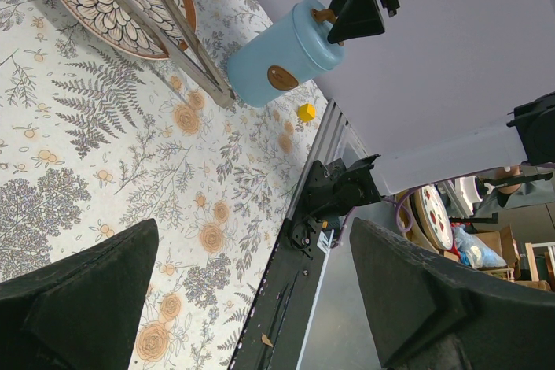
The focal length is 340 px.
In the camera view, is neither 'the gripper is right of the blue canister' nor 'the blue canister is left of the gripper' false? no
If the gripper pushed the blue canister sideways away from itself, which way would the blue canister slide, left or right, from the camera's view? right
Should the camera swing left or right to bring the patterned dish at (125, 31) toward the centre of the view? left
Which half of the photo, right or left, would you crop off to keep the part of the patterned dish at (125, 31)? right
